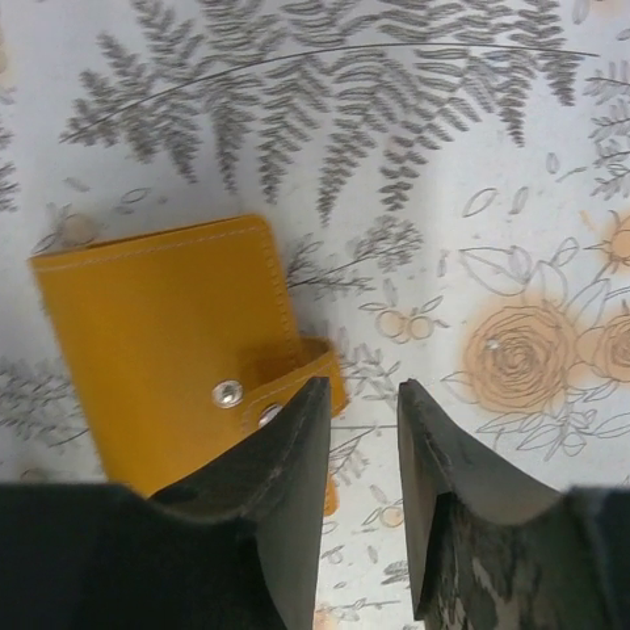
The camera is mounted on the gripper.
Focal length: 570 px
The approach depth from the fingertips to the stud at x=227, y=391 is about 0.6 inches.
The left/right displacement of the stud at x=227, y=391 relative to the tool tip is 1.7 inches to the left.
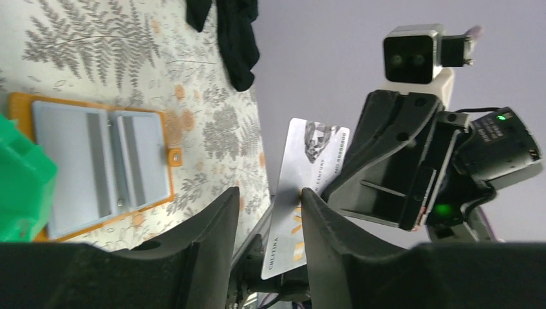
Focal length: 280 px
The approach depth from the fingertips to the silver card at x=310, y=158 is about 0.5 inches.
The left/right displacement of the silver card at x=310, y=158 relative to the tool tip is 0.8 inches to the right.
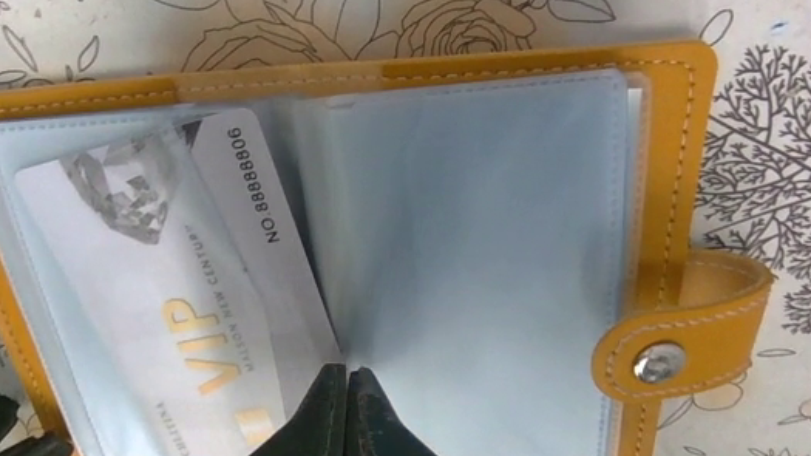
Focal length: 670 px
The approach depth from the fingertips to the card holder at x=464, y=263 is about 0.5 inches.
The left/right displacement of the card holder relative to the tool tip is 0.9 inches to the right.
